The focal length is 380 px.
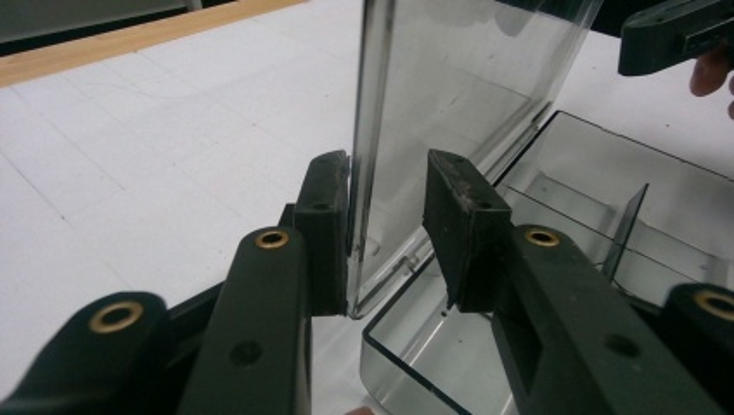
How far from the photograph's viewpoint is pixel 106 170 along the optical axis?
0.712 ft

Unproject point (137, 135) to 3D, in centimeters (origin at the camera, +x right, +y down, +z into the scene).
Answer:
(-14.9, -4.7, 24.2)

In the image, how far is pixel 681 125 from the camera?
0.31 meters

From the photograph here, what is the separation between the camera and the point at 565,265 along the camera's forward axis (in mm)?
63

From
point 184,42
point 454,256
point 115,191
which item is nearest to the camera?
point 454,256

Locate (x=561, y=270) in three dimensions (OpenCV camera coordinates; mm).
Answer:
(32, 10, 62)

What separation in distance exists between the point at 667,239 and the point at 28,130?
15.51 inches

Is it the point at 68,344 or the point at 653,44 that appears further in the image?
the point at 653,44

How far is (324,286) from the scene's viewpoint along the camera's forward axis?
3.15 inches

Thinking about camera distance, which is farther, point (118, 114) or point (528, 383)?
point (118, 114)

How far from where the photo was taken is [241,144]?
24.4cm

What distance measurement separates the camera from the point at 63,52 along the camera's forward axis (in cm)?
33.6

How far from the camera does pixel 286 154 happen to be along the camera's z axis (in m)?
0.24

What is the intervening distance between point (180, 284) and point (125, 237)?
0.143 ft

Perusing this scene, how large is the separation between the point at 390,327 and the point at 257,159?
14.9cm

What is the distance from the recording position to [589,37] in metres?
0.44

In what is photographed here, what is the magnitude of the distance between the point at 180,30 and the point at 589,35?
45.7 centimetres
